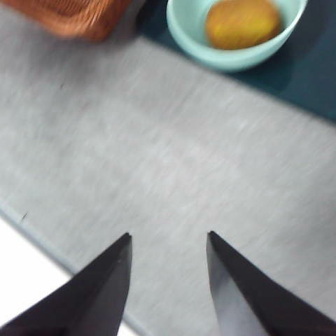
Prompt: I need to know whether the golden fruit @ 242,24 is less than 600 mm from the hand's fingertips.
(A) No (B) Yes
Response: B

